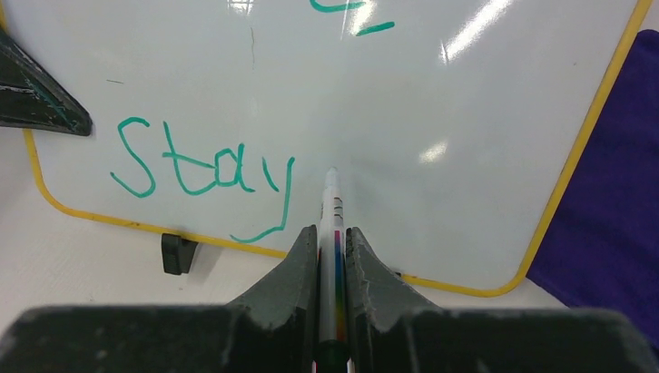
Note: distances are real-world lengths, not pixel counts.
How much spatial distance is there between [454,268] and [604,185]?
0.515ft

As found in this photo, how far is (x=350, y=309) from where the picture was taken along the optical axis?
0.09 m

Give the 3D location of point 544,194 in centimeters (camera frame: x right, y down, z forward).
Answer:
(13.2, 0.5, 23.7)

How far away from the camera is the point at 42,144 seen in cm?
27.4

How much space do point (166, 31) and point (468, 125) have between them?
7.20 inches

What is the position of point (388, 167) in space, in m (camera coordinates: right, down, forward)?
(0.037, -0.012, 0.244)

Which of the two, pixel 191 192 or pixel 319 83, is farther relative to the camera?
pixel 191 192

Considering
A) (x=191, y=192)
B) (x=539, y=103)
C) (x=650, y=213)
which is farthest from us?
(x=650, y=213)

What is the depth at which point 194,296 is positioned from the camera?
0.974 feet

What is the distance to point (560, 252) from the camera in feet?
0.95

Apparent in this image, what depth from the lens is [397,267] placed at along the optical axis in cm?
27.4

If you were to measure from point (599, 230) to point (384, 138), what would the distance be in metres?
0.20

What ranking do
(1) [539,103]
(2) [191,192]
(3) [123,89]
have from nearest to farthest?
1. (1) [539,103]
2. (3) [123,89]
3. (2) [191,192]

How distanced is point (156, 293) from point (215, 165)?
0.12 m

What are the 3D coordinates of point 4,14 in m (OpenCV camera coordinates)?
(-0.194, -0.103, 0.237)

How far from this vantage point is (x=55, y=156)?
0.28 meters

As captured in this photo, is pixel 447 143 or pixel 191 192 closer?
pixel 447 143

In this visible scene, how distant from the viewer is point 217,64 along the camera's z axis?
0.761 feet

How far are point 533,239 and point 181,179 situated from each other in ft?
0.78

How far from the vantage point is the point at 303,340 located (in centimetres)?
7.5

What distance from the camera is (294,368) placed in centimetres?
6.5

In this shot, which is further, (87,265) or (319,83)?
(87,265)

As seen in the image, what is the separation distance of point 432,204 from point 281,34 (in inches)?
5.41
